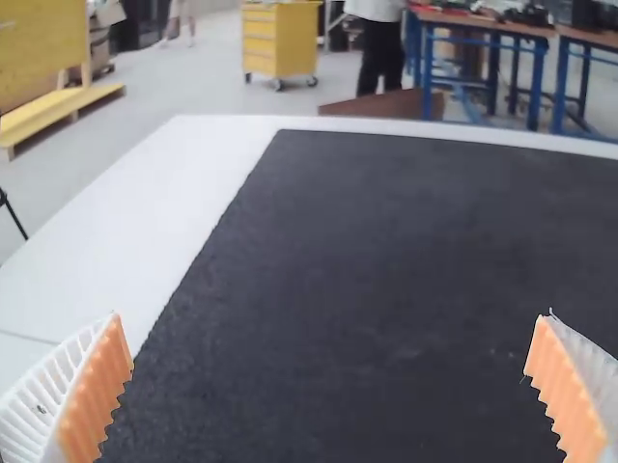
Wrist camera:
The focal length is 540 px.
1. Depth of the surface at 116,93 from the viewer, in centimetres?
476.8 cm
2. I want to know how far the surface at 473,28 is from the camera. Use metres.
2.614 m
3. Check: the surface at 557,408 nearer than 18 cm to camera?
yes
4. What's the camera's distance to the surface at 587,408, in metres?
0.090 m
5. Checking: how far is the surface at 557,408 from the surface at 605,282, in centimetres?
44.8 cm
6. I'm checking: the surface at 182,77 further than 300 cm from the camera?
yes
